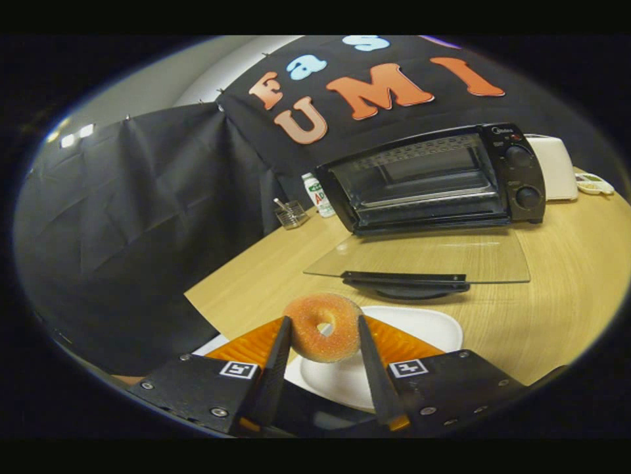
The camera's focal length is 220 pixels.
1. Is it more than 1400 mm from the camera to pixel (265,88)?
No
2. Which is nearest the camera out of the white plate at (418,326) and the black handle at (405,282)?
white plate
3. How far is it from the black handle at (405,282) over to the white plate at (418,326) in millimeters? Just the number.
63
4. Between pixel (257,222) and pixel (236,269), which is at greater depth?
pixel (257,222)
